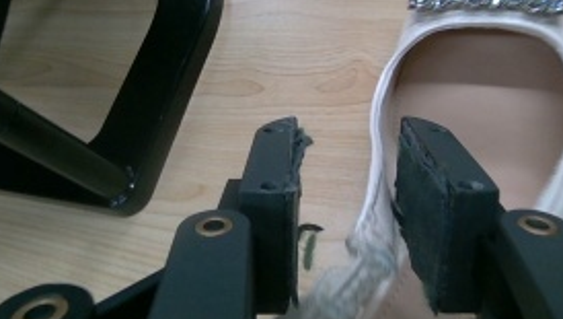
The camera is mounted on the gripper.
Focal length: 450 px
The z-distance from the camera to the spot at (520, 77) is 178mm.
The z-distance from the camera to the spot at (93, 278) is 218mm.
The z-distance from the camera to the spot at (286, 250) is 80mm.
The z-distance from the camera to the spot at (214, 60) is 251mm.
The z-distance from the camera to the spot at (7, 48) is 334mm.
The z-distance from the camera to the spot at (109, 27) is 301mm.
